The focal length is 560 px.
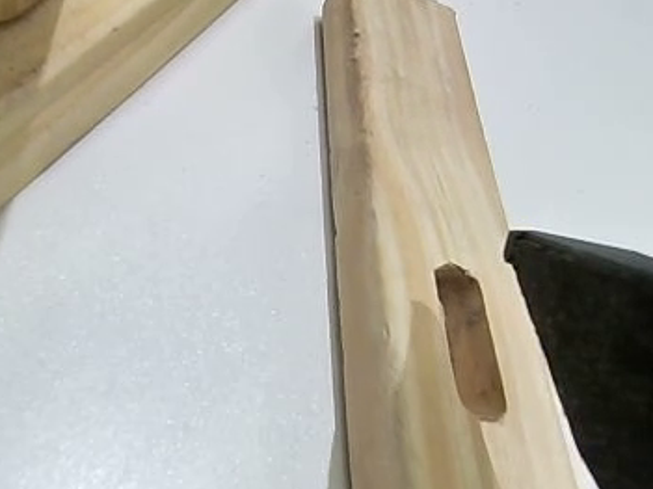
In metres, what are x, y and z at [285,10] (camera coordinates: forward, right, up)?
(0.181, -0.013, 0.077)

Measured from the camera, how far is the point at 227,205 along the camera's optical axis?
13.4 cm

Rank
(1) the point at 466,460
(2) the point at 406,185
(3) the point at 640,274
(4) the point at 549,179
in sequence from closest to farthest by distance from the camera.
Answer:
1. (3) the point at 640,274
2. (1) the point at 466,460
3. (2) the point at 406,185
4. (4) the point at 549,179

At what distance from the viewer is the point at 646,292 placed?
0.073 m

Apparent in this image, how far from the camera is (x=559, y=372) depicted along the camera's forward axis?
0.092 m

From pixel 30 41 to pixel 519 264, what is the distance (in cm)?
10.1

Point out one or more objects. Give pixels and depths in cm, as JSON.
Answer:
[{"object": "loose leg", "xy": [419, 196], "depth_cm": 13.2}]

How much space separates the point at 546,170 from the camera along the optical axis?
199 mm

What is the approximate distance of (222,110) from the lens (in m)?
0.148

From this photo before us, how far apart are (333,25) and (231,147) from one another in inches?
2.15

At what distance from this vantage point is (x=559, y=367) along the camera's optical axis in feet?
0.300

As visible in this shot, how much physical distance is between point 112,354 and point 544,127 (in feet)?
0.552

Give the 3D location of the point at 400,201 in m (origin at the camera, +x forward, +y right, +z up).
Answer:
(0.128, 0.016, 0.010)

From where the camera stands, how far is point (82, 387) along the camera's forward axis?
0.330ft

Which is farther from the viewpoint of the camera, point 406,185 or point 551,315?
point 406,185

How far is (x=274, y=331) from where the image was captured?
12.5 cm

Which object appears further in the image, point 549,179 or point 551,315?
point 549,179
